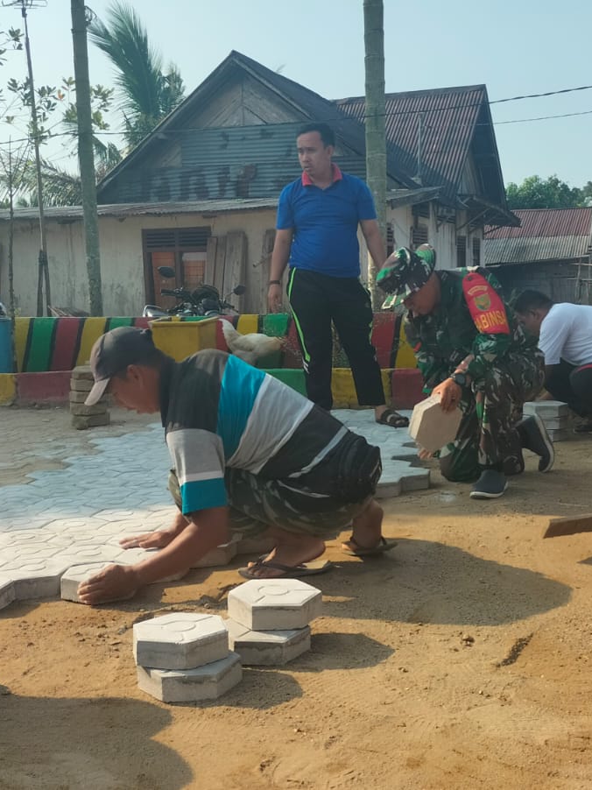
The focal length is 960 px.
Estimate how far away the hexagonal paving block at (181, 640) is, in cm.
279.5
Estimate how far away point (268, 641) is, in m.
2.975
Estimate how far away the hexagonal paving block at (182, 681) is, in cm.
275.6
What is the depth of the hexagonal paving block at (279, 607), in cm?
305.9
